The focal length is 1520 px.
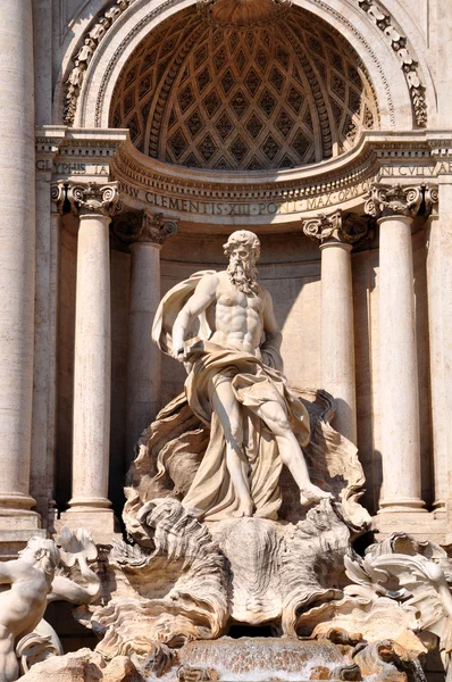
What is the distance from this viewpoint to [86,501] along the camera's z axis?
832 inches

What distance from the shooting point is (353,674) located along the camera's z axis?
17.3m

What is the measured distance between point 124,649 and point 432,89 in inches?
379

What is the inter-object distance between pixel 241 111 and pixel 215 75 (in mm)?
779

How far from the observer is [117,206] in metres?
22.4

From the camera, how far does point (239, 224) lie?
24.2 m

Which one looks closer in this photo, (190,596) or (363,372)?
(190,596)

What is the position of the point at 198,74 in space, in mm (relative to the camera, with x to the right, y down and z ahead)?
(-440, -4207, 24078)

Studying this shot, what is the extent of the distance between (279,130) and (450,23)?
10.9ft

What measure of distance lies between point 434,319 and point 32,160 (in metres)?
6.27

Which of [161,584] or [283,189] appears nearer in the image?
[161,584]

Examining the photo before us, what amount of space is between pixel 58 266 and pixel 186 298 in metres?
1.93

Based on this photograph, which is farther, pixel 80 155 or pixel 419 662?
pixel 80 155

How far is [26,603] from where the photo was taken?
16.7 m

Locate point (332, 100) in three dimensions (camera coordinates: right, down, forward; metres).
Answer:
(1.67, -3.77, 23.95)

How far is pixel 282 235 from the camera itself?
2480 centimetres

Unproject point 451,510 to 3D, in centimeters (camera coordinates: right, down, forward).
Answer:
(316, 238, 2138)

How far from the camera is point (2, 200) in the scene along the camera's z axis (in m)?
21.2

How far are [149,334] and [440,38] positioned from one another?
6241 millimetres

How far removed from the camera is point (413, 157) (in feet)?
74.0

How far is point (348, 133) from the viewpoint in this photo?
2388cm
